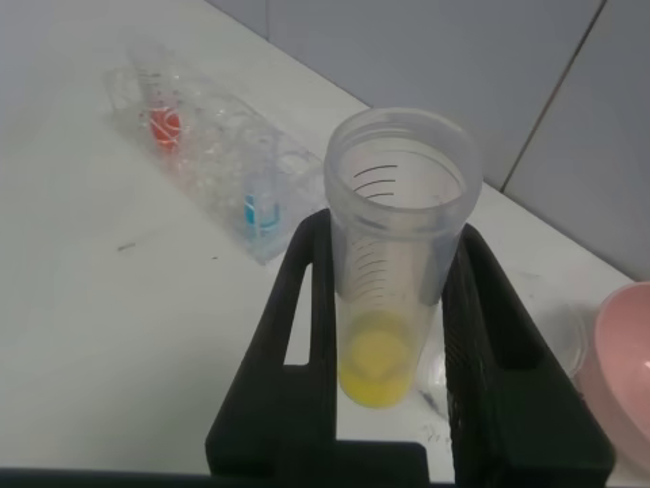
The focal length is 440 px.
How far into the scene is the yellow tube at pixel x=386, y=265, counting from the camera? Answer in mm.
103 mm
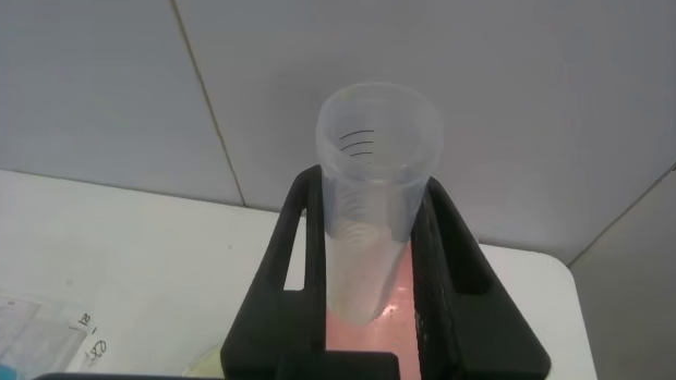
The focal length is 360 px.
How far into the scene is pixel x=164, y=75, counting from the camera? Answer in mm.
313 mm
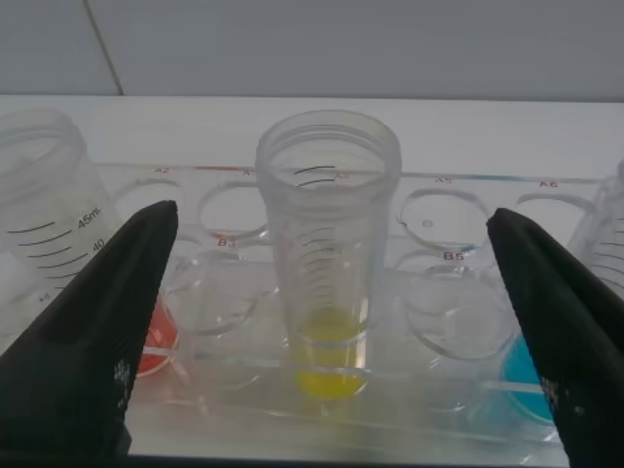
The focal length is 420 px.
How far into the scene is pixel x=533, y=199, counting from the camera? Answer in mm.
252 mm
